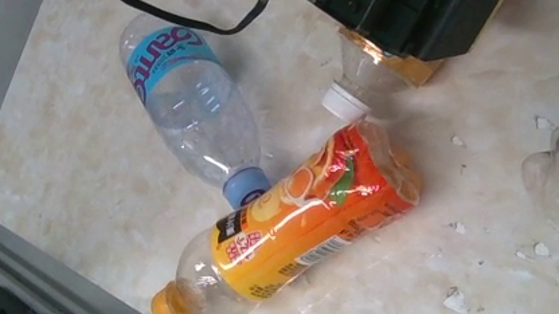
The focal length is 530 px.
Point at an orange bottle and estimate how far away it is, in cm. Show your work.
Pixel: (300, 215)
Edges: (254, 194), (303, 271)
Size in pixels = sqrt((303 - 254)^2 + (271 - 194)^2) = 91 px
Physical size: about 5.8 cm
Depth = focal length * physical size / size in pixels = 530 * 5.8 / 91 = 33.8 cm
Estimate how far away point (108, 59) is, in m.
0.573
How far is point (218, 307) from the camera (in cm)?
34.2
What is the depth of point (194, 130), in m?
0.379
